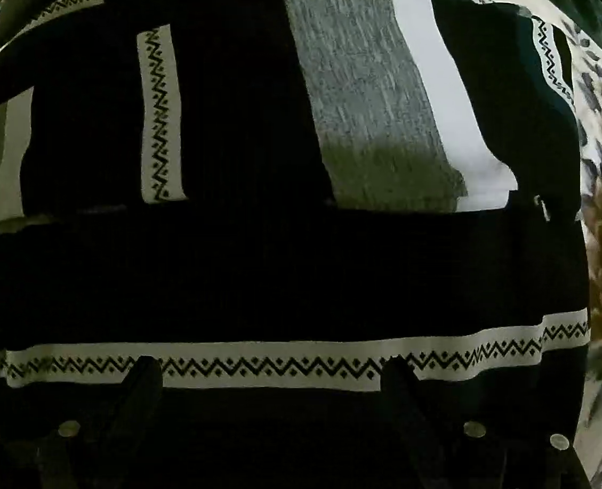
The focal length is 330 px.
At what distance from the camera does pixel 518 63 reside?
0.124 metres

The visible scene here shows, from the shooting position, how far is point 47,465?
45 mm

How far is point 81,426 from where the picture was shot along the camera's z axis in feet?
0.203

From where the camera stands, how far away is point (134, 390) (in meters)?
0.085

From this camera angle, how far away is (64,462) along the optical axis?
48 mm

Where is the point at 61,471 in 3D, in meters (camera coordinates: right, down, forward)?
(-0.052, 0.050, 0.045)

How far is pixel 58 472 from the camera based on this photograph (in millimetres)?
44

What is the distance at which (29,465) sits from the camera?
44 millimetres

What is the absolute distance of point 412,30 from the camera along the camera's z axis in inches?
4.84

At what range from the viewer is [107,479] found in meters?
0.051
